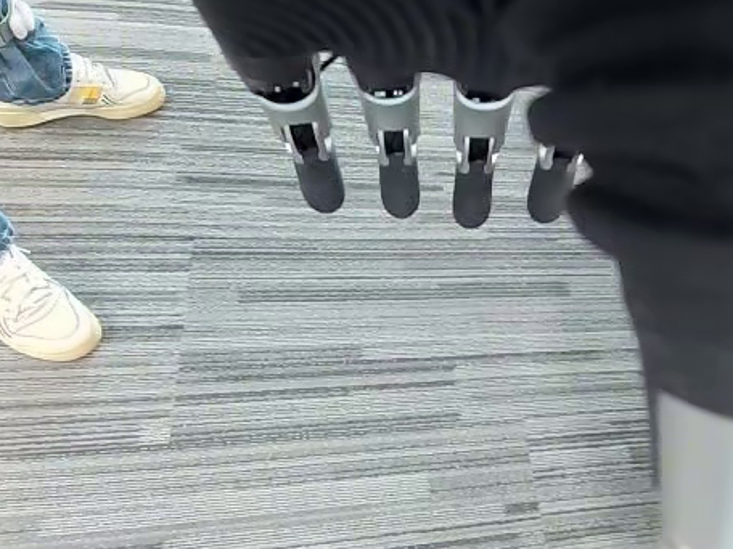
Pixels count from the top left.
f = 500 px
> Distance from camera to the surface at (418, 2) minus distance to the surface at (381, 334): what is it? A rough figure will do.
-589 mm
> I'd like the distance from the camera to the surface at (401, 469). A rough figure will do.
576 mm
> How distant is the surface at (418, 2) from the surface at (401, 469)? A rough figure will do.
571 mm
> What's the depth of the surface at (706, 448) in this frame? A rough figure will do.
65 mm
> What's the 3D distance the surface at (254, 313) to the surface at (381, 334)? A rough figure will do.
166 mm
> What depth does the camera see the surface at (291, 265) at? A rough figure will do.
704 mm
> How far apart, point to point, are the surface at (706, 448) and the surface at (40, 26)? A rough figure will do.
877 mm
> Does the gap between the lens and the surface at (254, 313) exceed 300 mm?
yes
